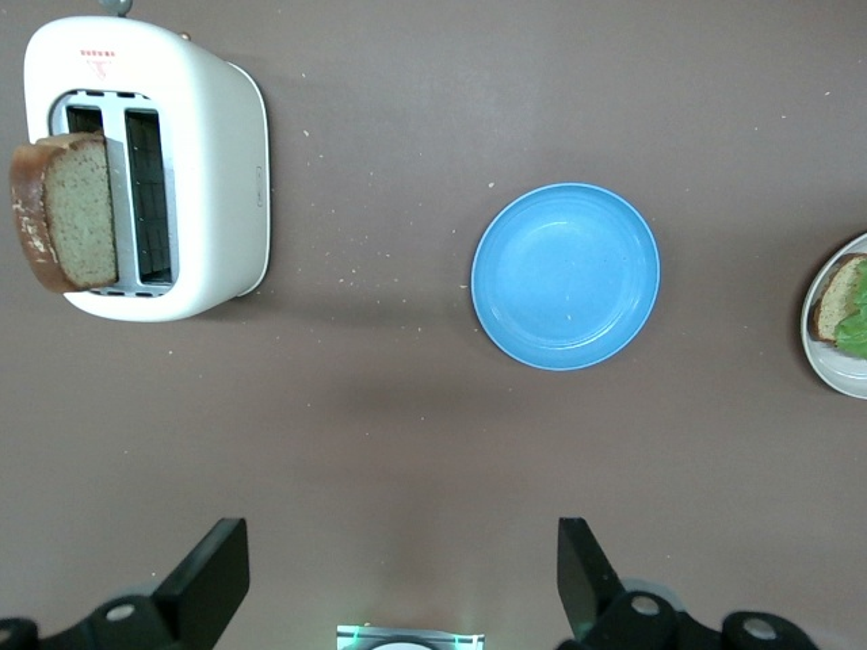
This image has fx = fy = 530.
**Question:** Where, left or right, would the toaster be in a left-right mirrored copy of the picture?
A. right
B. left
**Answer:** A

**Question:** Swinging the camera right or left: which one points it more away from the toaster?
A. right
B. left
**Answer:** A

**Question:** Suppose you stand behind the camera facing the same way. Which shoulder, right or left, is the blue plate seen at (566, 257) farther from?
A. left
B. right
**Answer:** A

